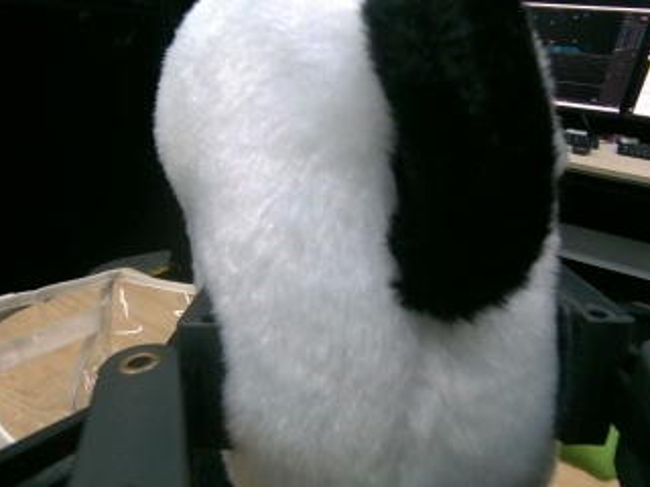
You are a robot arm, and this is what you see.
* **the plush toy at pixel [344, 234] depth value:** 57 mm
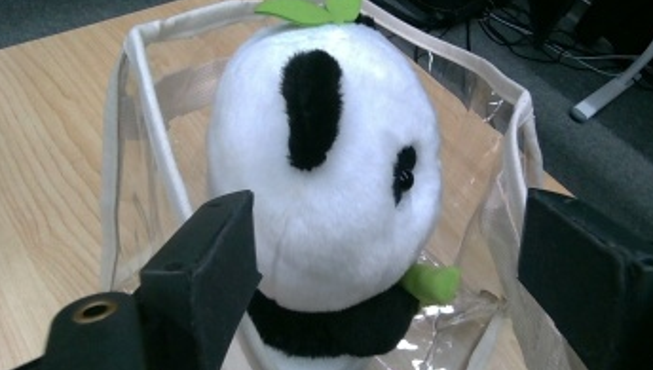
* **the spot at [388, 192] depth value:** 156 mm
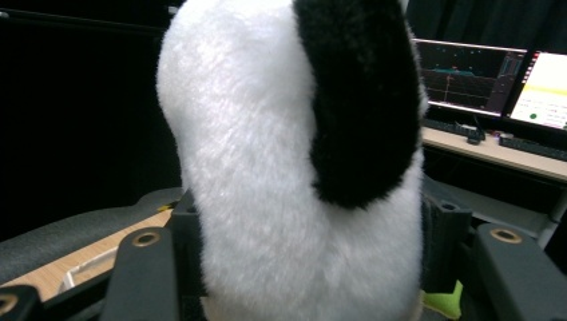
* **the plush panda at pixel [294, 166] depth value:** 58 mm
